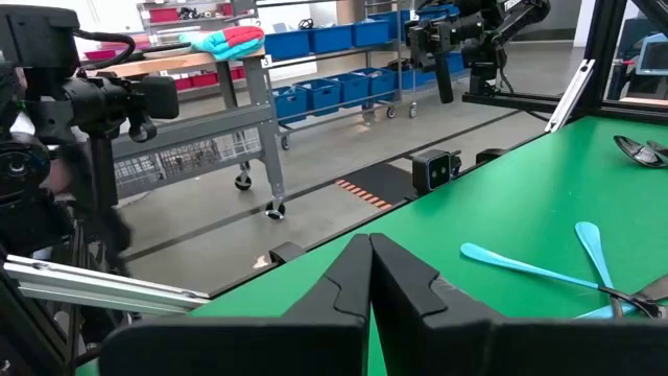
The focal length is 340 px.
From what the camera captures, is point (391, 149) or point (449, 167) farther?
point (391, 149)

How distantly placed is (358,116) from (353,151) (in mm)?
1082

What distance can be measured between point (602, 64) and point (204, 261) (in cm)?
162.6

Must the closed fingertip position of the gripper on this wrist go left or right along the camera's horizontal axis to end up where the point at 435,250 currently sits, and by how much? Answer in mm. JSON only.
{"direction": "right", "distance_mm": 92}

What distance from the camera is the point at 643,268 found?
285mm

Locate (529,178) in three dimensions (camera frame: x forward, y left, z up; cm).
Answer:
(44.9, -26.2, 1.5)

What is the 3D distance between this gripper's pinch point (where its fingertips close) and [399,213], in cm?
30.6

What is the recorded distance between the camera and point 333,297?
6.5cm

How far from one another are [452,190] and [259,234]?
1.489 m

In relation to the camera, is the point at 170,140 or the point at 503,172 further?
the point at 170,140

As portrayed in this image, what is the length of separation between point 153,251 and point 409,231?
1763 mm

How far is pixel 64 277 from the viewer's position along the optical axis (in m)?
0.231

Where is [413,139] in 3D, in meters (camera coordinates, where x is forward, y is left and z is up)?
(2.891, -0.682, 0.429)

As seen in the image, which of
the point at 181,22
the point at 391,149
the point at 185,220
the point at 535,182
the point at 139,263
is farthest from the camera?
the point at 181,22

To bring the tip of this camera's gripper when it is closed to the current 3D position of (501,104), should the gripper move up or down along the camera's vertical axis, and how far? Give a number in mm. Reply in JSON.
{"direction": "up", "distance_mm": 213}

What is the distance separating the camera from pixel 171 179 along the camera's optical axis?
130.1cm

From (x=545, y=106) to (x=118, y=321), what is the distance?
0.798 metres

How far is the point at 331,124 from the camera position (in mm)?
3600

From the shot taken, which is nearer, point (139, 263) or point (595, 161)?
point (595, 161)

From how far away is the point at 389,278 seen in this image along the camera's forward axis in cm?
7.7

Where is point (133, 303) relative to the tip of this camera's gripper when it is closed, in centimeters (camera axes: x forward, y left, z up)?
(15.8, 17.2, -7.3)

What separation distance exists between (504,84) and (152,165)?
1197mm

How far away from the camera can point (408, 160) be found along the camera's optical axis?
251.4 cm

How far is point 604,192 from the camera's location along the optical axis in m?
0.397

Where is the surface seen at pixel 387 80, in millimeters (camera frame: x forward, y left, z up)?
(3346, -531, 1080)

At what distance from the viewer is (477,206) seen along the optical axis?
40.3 centimetres

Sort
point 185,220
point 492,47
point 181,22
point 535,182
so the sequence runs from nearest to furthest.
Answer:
point 535,182, point 492,47, point 185,220, point 181,22
